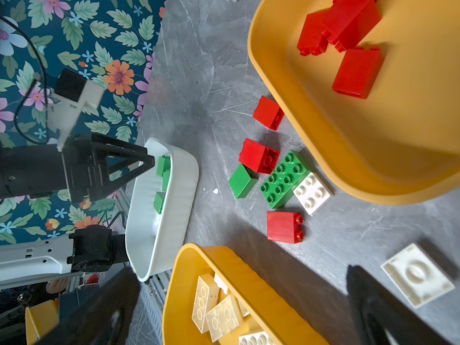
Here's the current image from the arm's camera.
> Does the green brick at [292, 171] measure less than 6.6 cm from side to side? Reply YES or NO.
YES
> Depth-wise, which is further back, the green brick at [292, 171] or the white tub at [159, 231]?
the white tub
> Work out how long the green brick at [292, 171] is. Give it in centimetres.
6.6 cm
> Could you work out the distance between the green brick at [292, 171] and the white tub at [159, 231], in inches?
10.0 in
